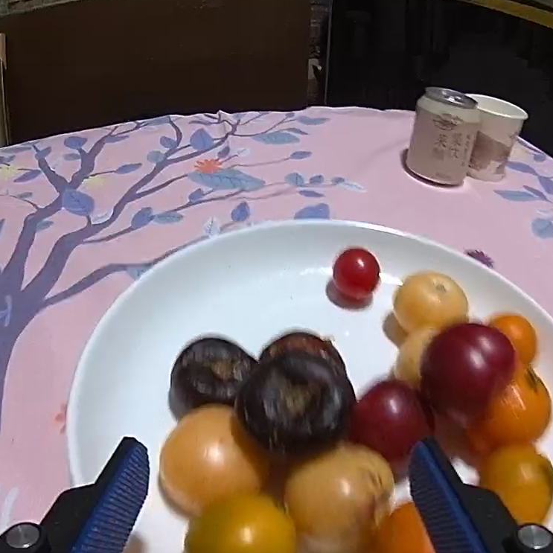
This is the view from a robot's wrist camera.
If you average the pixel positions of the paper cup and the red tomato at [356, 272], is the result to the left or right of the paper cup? left
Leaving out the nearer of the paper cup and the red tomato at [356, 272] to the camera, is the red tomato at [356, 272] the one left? no
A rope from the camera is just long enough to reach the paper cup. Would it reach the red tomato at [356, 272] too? yes
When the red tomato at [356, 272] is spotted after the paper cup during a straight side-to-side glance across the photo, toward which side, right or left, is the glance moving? left
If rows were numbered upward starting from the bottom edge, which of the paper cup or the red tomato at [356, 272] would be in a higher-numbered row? the paper cup
